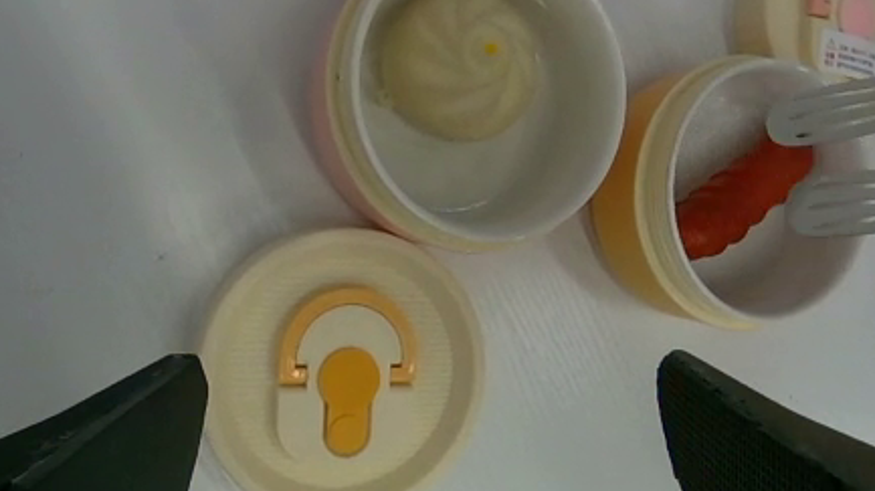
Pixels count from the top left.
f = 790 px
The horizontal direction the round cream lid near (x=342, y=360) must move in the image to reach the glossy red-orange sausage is right.
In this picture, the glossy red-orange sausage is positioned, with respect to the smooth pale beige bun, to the right.
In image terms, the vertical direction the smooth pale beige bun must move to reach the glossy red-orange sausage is down.
